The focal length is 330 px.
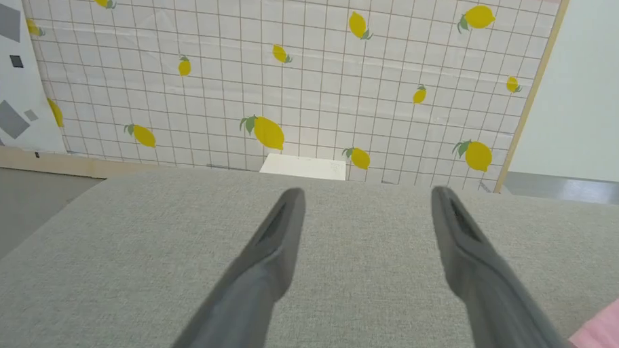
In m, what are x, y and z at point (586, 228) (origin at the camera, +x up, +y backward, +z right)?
(-0.065, -0.345, 0.322)

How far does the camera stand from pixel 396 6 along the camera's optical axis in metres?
0.739

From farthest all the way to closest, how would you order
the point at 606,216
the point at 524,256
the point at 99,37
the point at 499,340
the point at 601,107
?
the point at 601,107
the point at 99,37
the point at 606,216
the point at 524,256
the point at 499,340

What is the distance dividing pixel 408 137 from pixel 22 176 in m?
1.147

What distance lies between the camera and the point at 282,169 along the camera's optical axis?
2.930ft

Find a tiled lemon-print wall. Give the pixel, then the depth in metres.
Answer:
(286, 64), 0.831 metres

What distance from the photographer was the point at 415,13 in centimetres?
74.2

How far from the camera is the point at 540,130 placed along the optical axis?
1000 mm

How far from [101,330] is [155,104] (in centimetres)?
79.1

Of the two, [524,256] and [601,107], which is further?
[601,107]

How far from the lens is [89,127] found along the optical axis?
0.978 meters

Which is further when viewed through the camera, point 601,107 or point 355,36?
point 601,107

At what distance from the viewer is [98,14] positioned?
821mm

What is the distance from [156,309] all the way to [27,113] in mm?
1009

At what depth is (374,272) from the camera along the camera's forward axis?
0.904 feet

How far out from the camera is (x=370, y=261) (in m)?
0.286

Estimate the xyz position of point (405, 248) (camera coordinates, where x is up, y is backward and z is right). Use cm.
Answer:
(-7.0, -30.3, 8.9)

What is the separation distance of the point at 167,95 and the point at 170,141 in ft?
0.441
